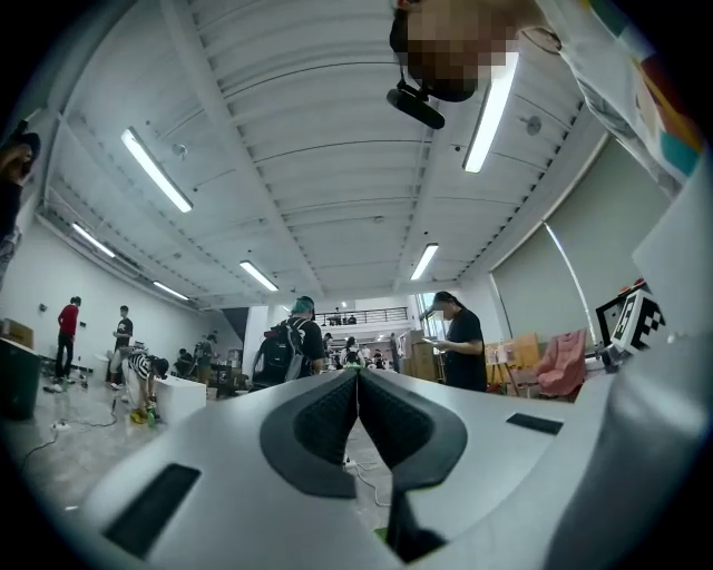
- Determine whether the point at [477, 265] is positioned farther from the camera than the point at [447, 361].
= Yep.
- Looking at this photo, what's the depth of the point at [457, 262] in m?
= 3.60
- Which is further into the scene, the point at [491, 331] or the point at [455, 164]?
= point at [491, 331]
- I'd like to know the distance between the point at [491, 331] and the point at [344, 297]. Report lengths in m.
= 3.74
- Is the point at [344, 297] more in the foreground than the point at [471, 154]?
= Nope.
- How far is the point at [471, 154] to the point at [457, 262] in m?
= 2.92
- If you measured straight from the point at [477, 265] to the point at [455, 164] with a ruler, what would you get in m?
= 2.84
